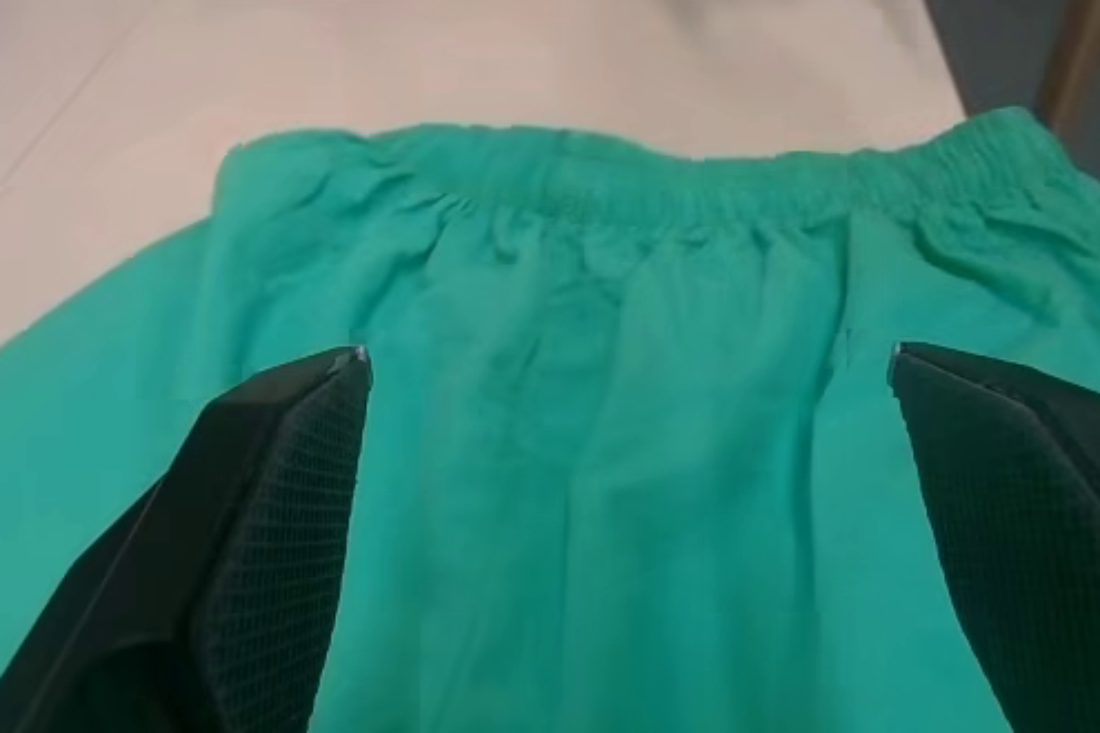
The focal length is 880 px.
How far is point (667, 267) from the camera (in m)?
0.240
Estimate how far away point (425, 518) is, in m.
0.201
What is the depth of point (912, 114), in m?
0.303
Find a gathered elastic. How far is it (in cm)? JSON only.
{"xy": [994, 158], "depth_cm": 25.5}
